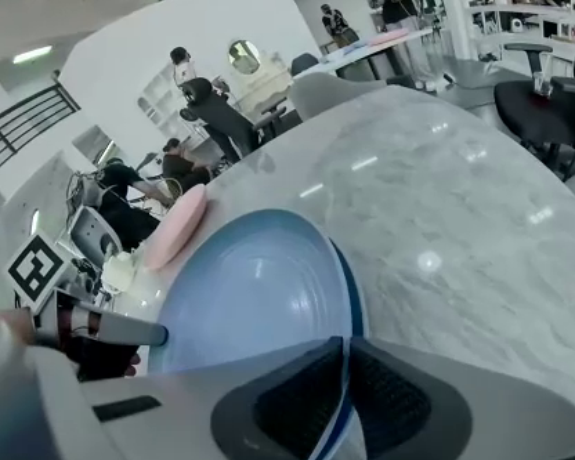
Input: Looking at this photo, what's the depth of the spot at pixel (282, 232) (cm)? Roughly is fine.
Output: roughly 19 cm
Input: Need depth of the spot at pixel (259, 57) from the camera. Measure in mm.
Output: roughly 2789 mm
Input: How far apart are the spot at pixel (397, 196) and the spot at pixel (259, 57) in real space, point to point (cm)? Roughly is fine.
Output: roughly 373 cm
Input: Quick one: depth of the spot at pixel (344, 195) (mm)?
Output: roughly 244 mm
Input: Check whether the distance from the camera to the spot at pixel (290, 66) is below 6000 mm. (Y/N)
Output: Y
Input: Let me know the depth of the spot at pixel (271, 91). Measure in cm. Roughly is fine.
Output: roughly 295 cm
